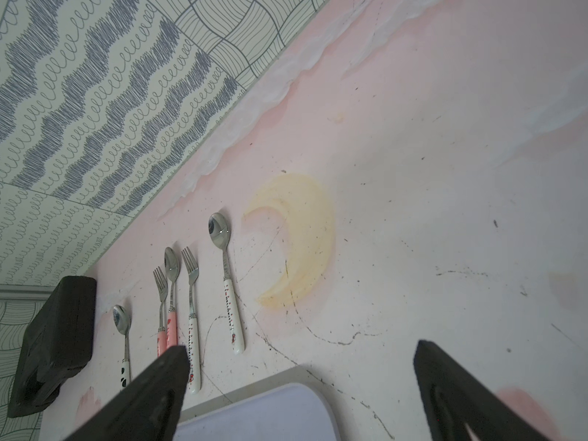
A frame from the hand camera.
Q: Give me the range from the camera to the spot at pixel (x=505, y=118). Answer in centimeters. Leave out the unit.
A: 18.8
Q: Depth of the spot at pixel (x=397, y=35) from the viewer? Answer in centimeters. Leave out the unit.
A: 27.0
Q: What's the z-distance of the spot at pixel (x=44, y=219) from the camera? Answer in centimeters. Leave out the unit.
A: 53.8
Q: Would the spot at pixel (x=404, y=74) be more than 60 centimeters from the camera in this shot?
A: no
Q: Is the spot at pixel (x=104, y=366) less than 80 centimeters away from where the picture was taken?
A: yes
